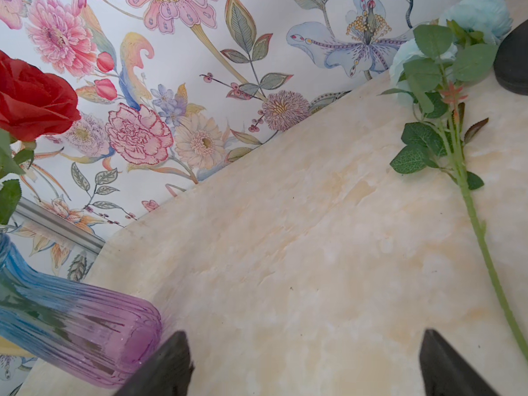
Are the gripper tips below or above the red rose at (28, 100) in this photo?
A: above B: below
B: below
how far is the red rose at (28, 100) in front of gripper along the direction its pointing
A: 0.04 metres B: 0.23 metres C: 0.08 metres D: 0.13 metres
B: 0.23 metres
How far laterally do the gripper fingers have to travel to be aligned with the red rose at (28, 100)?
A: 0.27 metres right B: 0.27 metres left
B: 0.27 metres left
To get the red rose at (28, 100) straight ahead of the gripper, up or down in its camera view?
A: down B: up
B: up
